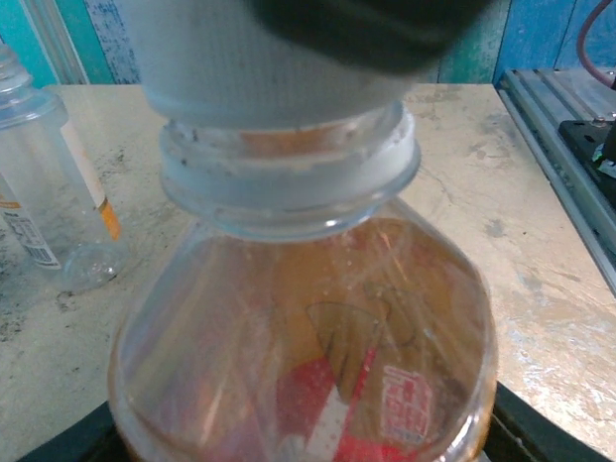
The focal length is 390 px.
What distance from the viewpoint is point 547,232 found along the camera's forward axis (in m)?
0.285

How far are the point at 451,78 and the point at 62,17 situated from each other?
64.3cm

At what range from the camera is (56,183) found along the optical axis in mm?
224

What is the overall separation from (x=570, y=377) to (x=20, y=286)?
35.1 centimetres

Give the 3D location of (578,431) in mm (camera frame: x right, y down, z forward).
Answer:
(126, 93, 176)

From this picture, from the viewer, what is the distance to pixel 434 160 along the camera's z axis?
0.378m

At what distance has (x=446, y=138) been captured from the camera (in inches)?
16.26

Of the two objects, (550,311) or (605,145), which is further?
(605,145)

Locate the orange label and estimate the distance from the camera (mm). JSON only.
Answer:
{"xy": [3, 192], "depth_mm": 212}

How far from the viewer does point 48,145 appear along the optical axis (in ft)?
0.698

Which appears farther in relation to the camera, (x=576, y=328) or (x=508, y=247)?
(x=508, y=247)

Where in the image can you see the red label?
(305, 389)

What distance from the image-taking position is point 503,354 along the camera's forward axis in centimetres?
21.0

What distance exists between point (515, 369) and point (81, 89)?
2.312 feet

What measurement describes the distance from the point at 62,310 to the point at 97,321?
30 millimetres

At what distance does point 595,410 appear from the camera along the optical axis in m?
0.183

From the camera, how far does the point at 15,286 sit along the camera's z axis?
0.899 feet

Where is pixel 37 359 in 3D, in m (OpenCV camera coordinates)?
(-0.159, 0.075, 0.225)

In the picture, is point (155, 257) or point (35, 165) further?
point (155, 257)
